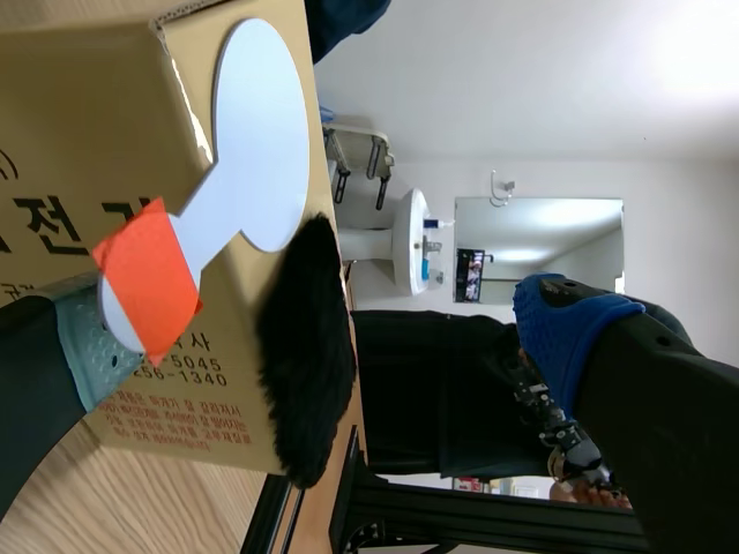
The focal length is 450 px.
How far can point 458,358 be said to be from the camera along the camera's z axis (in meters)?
0.97

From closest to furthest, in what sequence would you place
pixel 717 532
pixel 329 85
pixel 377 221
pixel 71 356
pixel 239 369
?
pixel 717 532, pixel 71 356, pixel 239 369, pixel 329 85, pixel 377 221

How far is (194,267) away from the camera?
4.16 inches

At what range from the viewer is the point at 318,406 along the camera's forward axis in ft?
0.59

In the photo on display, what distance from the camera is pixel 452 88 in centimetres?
184.7

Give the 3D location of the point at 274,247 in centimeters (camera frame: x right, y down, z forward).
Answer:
(-3.4, -0.9, 15.1)

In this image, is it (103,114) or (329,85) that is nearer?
(103,114)

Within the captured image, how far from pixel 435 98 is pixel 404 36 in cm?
43.8

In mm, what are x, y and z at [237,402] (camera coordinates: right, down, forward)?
(-51, 47, 165)

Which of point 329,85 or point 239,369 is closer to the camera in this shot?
point 239,369

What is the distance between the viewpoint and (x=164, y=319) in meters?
0.09

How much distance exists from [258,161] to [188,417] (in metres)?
0.11

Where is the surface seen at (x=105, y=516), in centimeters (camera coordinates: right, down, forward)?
(-13.4, 12.0, 22.1)

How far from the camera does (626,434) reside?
3.13 inches

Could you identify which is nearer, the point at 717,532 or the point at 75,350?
the point at 717,532

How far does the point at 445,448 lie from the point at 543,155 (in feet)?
6.35

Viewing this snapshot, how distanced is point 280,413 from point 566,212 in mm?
2668

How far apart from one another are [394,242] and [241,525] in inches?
77.84

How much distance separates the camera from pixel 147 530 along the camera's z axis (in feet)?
0.83

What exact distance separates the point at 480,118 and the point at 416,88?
395mm

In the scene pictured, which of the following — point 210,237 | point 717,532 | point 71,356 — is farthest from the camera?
point 210,237

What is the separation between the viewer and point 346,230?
260.0cm

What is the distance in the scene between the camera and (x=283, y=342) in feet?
0.50
